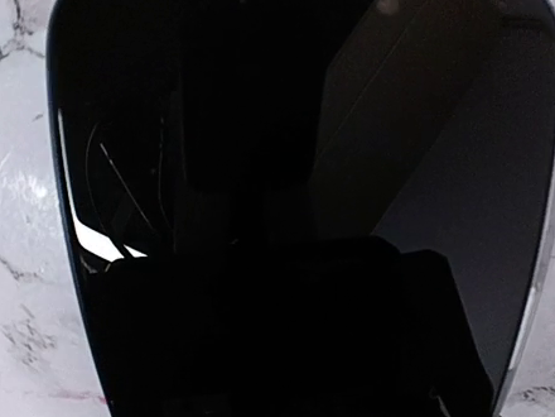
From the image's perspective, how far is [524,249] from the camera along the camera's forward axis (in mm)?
78

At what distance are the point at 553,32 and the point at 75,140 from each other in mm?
94

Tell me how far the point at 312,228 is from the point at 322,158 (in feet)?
0.04

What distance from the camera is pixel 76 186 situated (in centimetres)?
7.7

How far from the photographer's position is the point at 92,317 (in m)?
0.08

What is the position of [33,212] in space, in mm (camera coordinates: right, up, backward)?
(-52, 0, -83)

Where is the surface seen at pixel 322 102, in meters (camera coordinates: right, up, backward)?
(0.007, 0.018, -0.071)

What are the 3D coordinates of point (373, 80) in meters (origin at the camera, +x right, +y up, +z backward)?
(0.016, 0.022, -0.070)

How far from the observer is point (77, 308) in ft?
0.29

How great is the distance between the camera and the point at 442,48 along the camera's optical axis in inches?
2.70

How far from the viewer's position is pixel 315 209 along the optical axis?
0.244 feet

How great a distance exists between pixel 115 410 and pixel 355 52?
86mm

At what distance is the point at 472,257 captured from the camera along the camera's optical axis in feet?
0.25

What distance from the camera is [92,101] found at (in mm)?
73

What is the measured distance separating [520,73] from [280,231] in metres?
0.05

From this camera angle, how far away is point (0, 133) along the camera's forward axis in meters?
0.08

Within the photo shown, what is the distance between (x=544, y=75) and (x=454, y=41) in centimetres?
2.0

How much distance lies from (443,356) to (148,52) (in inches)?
3.17
